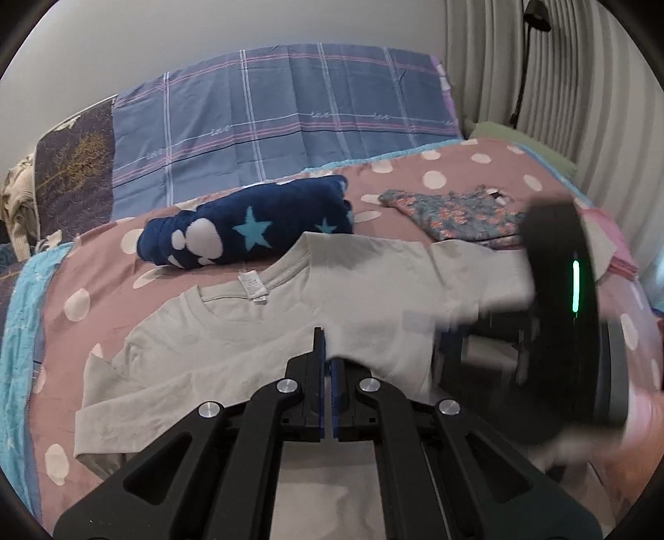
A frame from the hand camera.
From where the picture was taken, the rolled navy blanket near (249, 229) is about 31.4 cm away.
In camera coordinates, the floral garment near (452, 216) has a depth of 36.8 cm.
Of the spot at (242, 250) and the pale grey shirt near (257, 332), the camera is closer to the pale grey shirt near (257, 332).
